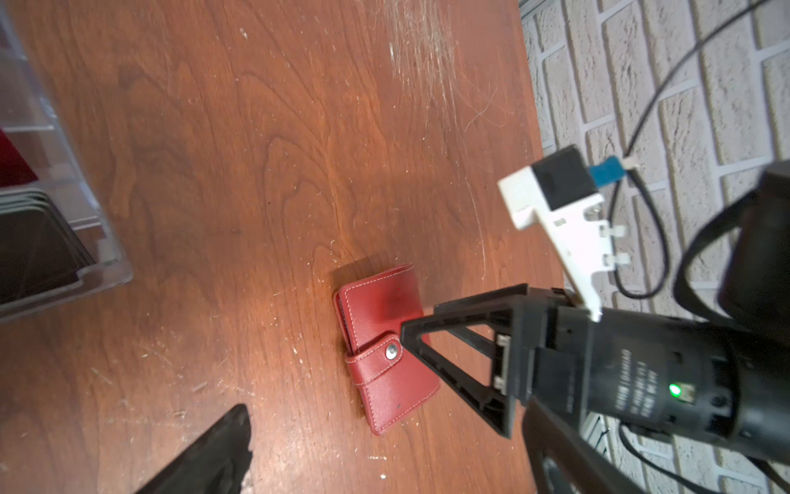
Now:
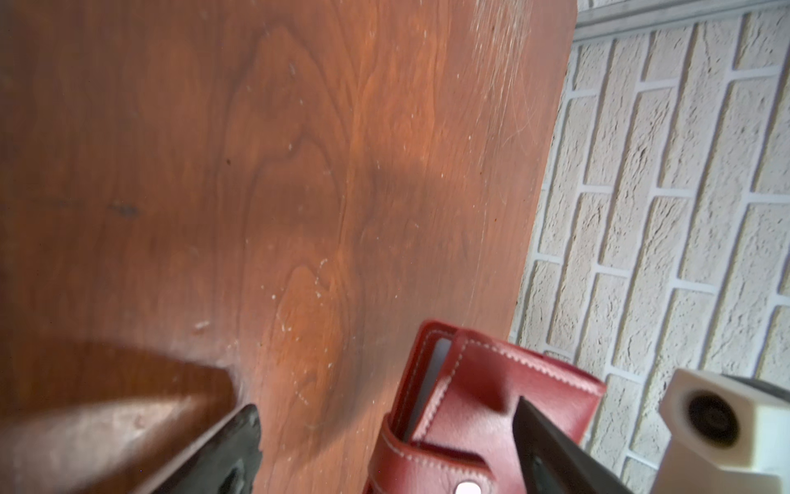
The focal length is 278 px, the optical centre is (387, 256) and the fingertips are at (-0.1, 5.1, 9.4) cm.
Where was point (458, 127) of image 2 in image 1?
[408, 137]
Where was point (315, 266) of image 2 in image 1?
[327, 244]
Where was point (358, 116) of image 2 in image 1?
[328, 159]
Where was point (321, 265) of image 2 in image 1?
[331, 244]
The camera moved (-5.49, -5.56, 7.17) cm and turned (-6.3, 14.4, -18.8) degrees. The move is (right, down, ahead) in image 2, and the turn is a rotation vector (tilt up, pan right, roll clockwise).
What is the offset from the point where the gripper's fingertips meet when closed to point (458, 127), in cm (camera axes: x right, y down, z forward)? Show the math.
In image 1: (408, 137)
Lens distortion: small
With the camera's turn undone = (408, 137) rotated by (6.3, -14.4, 18.8) degrees = (383, 102)
Parallax in x = 383 - 458 = -75 px
Pixels from centre = 383 - 387 = -4 px
Depth = (focal length * move right - pixels from centre * move ahead) / parallax = (278 * (-5.49) - (-4) * 7.17) / (-75) = (-1526.22 - (-28.68)) / (-75) = -1497.54 / (-75) = 20.0 cm
Right of the camera: about 5.1 cm
Down from the camera: about -8.7 cm
From the fingertips = (right, down, depth) - fingertips = (5.1, -8.7, 20.0) - (-0.1, 5.1, 9.4) = (5.2, -13.8, 10.6) cm
Between the fingers? no
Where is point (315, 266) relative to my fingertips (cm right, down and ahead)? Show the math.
In image 1: (327, 244)
Lens distortion: small
With the camera's turn undone = (327, 244) rotated by (6.3, -14.4, 18.8) degrees = (261, 178)
Parallax in y = 178 - 266 = -88 px
Pixels from centre = 178 - 256 = -78 px
Depth = (focal length * move down - pixels from centre * move ahead) / parallax = (278 * (-5.56) - (-78) * 7.17) / (-88) = (-1545.68 - (-559.26)) / (-88) = -986.42 / (-88) = 11.2 cm
Right of the camera = (x - centre x) * depth / focal length = (315 - 387) * 11.2 / 278 = -2.9 cm
Down from the camera = (y - centre y) * depth / focal length = (266 - 256) * 11.2 / 278 = 0.4 cm
From the fingertips = (right, down, depth) - fingertips = (-2.9, 0.4, 11.2) - (-0.1, 5.1, 9.4) = (-2.8, -4.7, 1.8) cm
Between the fingers? no
